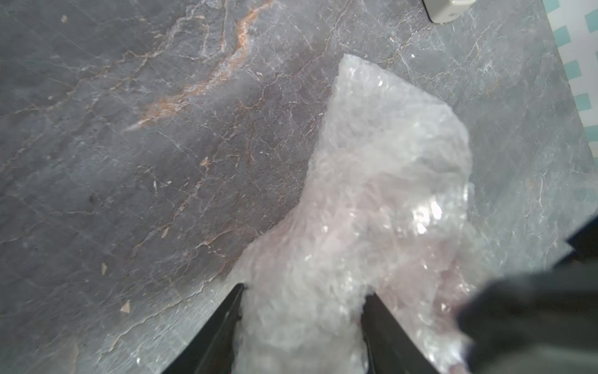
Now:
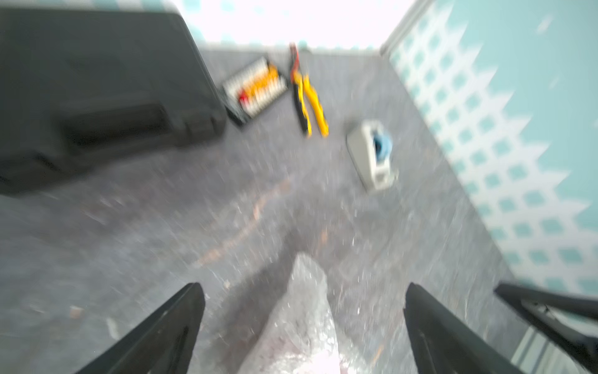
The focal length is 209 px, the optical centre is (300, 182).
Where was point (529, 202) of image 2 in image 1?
out of view
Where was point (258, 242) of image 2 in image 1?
[253, 89]
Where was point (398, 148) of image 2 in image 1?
out of view
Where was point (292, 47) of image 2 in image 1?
out of view
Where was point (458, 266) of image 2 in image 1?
[537, 140]
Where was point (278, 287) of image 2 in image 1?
[296, 165]
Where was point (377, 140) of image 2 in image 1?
out of view
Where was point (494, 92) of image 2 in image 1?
out of view
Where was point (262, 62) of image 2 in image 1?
out of view
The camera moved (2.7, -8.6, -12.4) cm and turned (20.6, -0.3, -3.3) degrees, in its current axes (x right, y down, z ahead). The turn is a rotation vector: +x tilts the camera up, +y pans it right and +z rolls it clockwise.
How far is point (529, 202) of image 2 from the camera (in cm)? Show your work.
Match in image 1: out of view, so can't triangulate
Depth ≈ 46.8 cm
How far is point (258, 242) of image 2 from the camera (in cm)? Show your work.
Match in image 1: (253, 89)
Lens distortion: small, but non-square pixels can throw off triangulation
Depth ≈ 29.3 cm
